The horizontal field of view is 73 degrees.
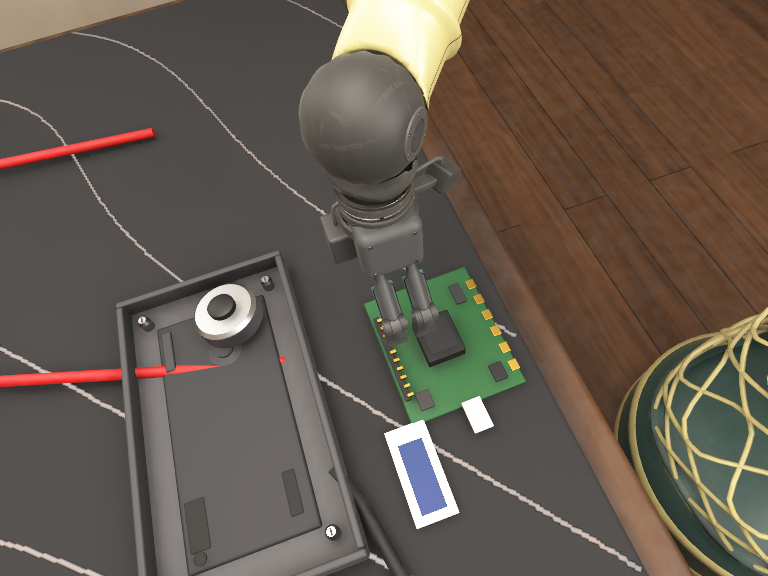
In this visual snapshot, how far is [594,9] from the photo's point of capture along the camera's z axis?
211.4 cm

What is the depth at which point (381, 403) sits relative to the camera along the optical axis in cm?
64.0

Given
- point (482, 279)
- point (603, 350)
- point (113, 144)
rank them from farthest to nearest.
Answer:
point (603, 350), point (113, 144), point (482, 279)

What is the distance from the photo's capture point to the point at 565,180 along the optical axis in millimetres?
1696

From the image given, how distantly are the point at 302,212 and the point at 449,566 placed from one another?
519mm

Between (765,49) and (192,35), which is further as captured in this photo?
(765,49)

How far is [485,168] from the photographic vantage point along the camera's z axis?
5.747ft

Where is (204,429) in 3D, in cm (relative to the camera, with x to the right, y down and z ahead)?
(-21.6, 17.0, 62.6)

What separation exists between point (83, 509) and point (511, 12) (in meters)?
2.263

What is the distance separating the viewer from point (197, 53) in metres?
1.021

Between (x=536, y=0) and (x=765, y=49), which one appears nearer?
(x=765, y=49)

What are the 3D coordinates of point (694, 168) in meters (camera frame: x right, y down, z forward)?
(1.001, -0.385, 1.673)

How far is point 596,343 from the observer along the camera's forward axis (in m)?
1.412

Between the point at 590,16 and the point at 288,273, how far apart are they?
1983 millimetres

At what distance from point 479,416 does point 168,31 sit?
98.6 centimetres

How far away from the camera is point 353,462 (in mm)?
608

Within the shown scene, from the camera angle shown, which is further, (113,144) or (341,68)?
(113,144)

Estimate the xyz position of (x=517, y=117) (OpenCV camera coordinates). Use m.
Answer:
(0.477, -0.609, 1.855)

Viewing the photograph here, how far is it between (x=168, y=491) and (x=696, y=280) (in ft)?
4.795

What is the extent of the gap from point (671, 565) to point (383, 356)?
386 mm

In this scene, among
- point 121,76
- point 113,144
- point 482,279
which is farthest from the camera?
point 121,76

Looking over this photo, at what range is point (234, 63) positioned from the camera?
99.5 cm

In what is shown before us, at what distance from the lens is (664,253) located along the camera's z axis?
1.530 meters
